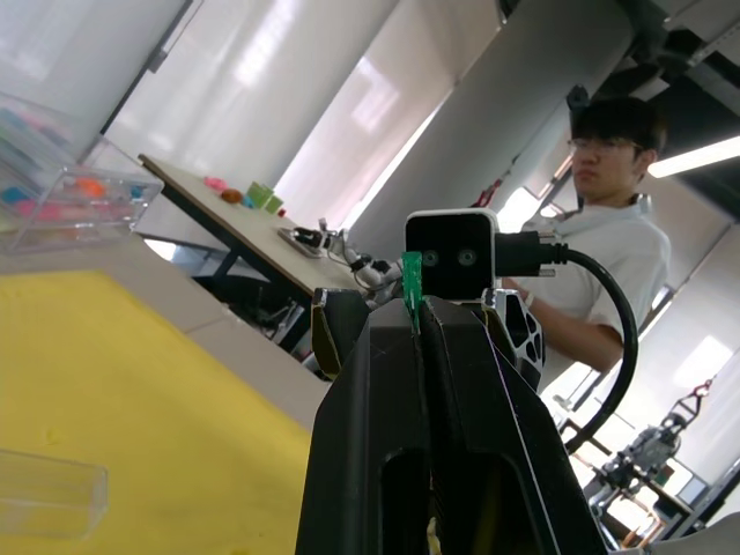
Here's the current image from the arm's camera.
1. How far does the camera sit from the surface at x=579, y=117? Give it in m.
It's roughly 1.042 meters from the lens.
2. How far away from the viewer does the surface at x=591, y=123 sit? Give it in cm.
101.2 centimeters, roughly.
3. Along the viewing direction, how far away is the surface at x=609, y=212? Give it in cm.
100.4 centimeters from the camera.
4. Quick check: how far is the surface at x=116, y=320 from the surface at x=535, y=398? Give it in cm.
Straight line: 52.8 centimeters.
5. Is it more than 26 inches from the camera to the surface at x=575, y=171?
yep
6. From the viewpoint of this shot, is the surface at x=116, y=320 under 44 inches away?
yep
